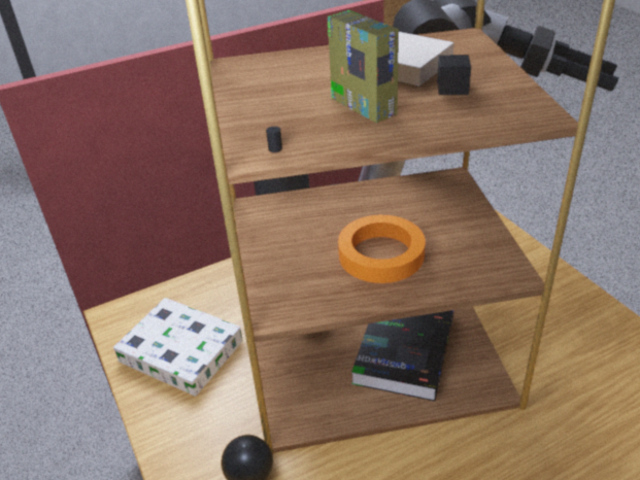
I'm trying to figure out how much farther back the point at <267, 275> is than the block at <453, 74>. Any idea?
A. 17.8 cm
B. 8.5 cm
C. 12.3 cm
D. 25.7 cm
C
Can you tell how far the cap at <274, 139> is from the camera?
A. 109.1 cm
B. 62.8 cm
B
What is the depth value of the point at <318, 303>?
A. 37.5 cm
B. 77.8 cm
C. 161.5 cm
B
Roughly how far is the box at <179, 345> from the block at <453, 74> in the actual scene?
A. 57.5 cm
B. 13.4 cm
C. 27.8 cm
D. 118.9 cm
A
Say the depth of the box at <179, 345>.
A. 99.9 cm
B. 50.5 cm
C. 71.0 cm
D. 140.5 cm
A
I'd like to know which is nearer the camera: the point at <462, 399> or the point at <45, 330>.
A. the point at <45, 330>
B. the point at <462, 399>
B
What's the 3D distance the point at <510, 470> to the cap at <274, 139>?
A. 108.6 cm
B. 53.0 cm
B
